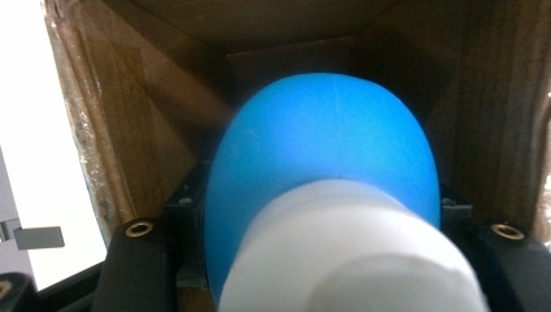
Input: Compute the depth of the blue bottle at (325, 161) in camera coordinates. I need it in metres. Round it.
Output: 0.07m.
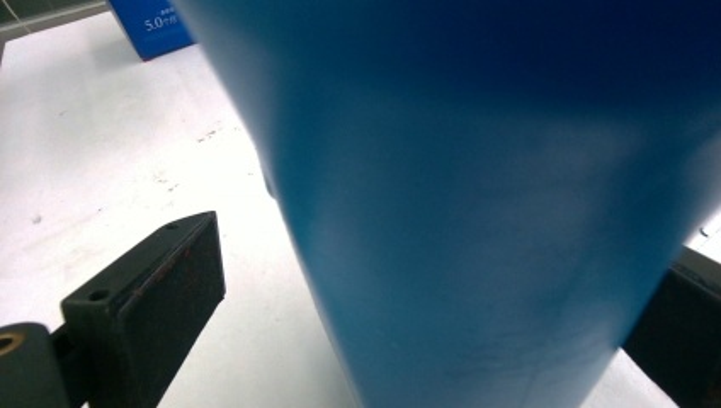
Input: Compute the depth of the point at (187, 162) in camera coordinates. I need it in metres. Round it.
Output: 0.27m.
